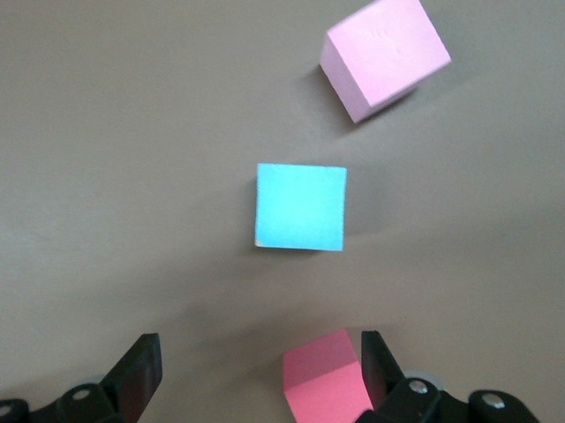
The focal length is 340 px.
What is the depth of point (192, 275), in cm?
30.0
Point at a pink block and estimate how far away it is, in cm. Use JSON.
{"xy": [380, 52], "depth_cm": 22.6}
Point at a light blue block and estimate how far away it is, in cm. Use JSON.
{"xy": [301, 198], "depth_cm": 23.6}
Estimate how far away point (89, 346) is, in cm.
30.8
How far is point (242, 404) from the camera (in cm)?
30.8
